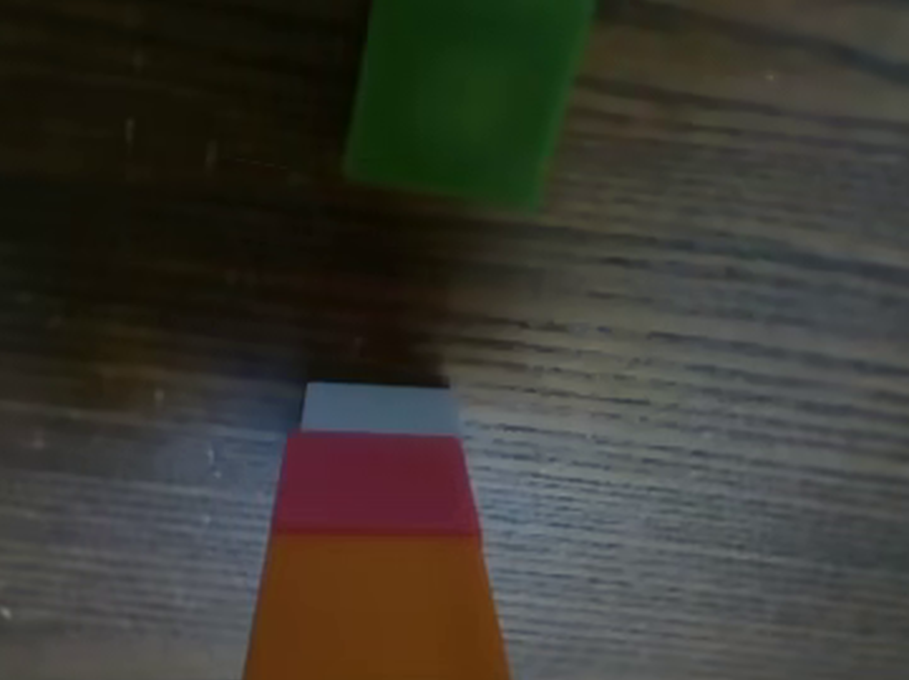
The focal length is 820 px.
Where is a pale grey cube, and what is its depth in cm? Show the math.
Location: (381, 409)
Edges: (304, 405), (457, 413)
Size in the image = √((457 - 304)² + (413 - 405)²) = 153 px
Actual size ≈ 2.6 cm
Distance from the camera = focal length · actual size / size in the image = 820 · 2.6 / 153 = 13.9 cm
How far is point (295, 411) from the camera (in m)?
0.147
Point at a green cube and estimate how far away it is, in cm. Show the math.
Location: (472, 96)
Edges: (362, 68), (565, 104)
Size in the image = √((565 - 362)² + (104 - 68)²) = 206 px
Actual size ≈ 2.5 cm
Distance from the camera = focal length · actual size / size in the image = 820 · 2.5 / 206 = 10.0 cm
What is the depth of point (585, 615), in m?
0.166
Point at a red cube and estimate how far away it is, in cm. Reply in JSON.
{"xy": [373, 487], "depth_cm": 10.8}
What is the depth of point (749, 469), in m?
0.151
